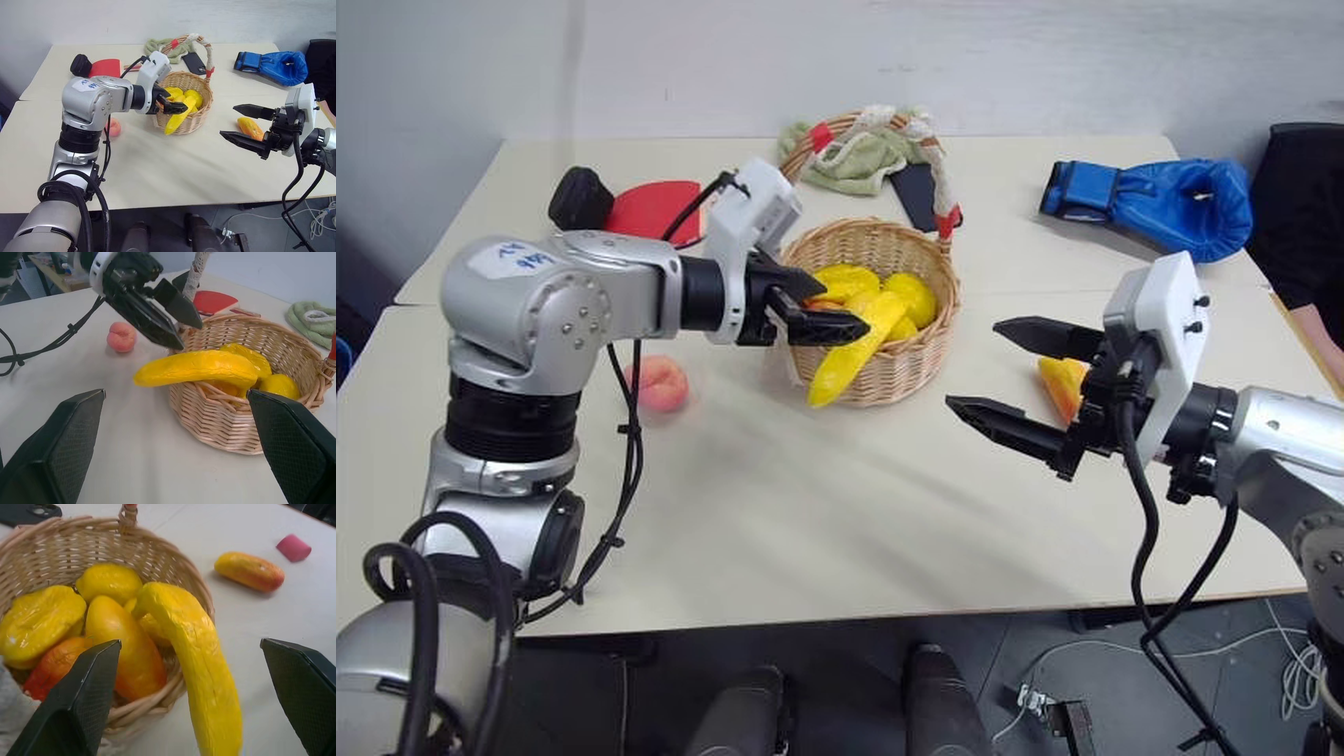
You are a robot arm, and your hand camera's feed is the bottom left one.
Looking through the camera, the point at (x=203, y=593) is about 19.9 centimeters away.
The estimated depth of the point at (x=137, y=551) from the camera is 24.9 centimeters.
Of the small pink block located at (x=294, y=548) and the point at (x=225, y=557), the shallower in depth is the point at (x=225, y=557).
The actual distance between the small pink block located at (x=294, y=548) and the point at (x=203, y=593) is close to 35.4 centimeters.
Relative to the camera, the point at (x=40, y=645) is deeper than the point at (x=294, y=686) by 9.8 centimeters.
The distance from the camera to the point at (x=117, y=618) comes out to 17.2 centimeters.
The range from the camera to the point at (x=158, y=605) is 14.6 centimeters.
